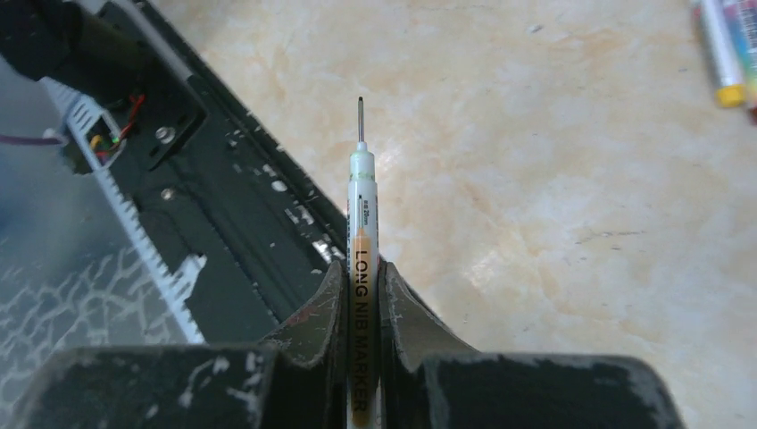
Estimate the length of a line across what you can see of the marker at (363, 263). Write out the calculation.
True size ≈ 1.0 cm
Edge pixels: (348, 263), (378, 263)
Size in the image = 378 - 348 = 30 px
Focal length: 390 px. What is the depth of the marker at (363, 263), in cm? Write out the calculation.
Distance from the camera = focal length · true size / size in the image = 390 · 1.0 / 30 = 13.0 cm
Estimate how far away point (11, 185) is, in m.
0.395
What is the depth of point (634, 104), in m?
0.206
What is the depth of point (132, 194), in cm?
32.1
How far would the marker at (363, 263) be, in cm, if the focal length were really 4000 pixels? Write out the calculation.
Distance from the camera = focal length · true size / size in the image = 4000 · 1.0 / 30 = 133.3 cm
